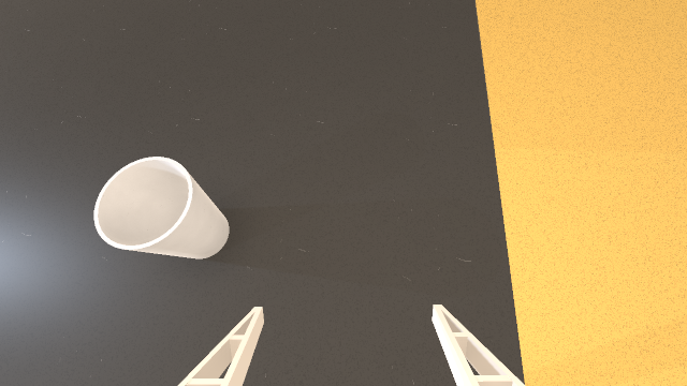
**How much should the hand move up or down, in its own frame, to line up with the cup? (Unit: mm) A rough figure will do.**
Just 5 millimetres up.

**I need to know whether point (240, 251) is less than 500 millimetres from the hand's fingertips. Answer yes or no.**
yes

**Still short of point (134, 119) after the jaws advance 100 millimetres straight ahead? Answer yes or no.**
yes

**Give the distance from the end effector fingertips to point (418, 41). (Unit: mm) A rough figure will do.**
Around 377 millimetres to point (418, 41).

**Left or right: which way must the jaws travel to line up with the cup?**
Looks like left.

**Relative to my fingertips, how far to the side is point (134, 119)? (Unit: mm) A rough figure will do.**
Just about 265 millimetres left.

